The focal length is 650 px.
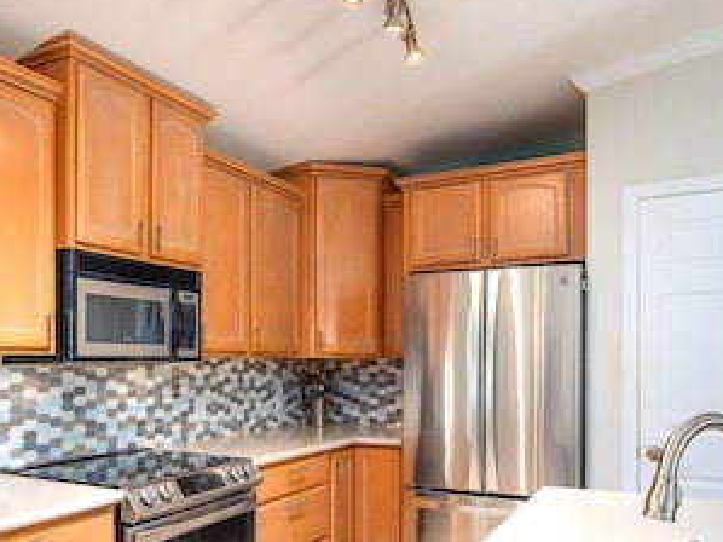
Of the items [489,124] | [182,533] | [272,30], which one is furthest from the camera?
[489,124]

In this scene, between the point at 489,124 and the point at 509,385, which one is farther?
the point at 489,124

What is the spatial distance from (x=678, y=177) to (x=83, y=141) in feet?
8.07

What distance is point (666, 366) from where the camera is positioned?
2.94m

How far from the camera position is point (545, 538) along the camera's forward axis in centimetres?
149

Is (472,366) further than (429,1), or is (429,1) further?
(472,366)

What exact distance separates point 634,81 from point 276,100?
5.26 ft

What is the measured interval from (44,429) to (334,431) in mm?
1811

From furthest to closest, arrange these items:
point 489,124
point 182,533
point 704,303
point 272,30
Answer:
point 489,124 → point 704,303 → point 272,30 → point 182,533

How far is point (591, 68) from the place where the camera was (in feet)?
10.5

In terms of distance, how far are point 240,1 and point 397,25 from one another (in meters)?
0.54

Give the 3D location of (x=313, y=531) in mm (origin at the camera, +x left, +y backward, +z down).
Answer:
(248, -3064, 1304)

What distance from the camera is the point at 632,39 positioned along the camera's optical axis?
117 inches

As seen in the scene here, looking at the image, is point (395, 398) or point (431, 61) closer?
point (431, 61)

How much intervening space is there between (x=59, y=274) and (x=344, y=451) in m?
1.86

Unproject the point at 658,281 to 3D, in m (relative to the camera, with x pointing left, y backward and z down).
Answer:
(-1.27, -3.02, 0.08)

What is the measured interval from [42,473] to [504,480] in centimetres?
210

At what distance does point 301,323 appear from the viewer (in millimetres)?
3634

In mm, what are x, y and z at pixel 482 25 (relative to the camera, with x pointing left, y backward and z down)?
(-430, -2668, -897)

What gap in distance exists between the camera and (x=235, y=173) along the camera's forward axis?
3228 millimetres

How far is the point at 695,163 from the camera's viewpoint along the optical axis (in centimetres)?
304

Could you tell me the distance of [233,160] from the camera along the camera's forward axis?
3172 millimetres

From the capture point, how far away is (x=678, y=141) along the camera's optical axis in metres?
3.09
